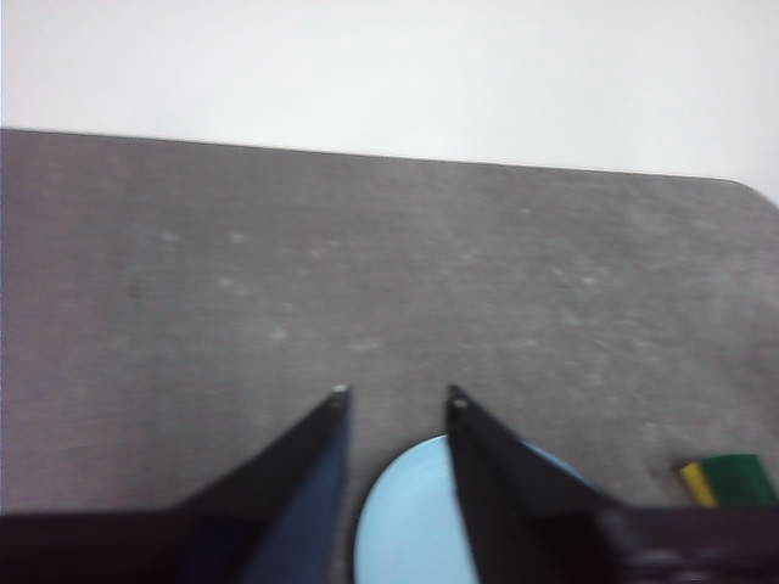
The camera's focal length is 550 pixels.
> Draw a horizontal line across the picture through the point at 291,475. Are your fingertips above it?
Yes.
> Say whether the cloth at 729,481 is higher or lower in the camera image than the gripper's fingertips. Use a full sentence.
In the camera image, the cloth at 729,481 appears lower than the gripper's fingertips.
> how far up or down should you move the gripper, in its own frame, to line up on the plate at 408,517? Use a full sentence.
In the gripper frame, the vertical correction needed to align with the plate at 408,517 is 211 millimetres down.
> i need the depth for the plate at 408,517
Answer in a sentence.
The camera's distance to the plate at 408,517 comes out to 387 millimetres.
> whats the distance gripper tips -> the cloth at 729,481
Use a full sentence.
The Euclidean distance from the gripper fingertips to the cloth at 729,481 is 435 millimetres.
